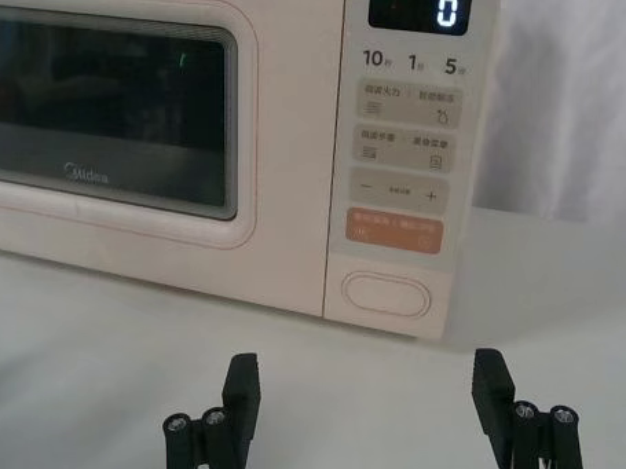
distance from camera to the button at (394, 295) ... 34.9 cm
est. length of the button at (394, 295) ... 5.7 cm
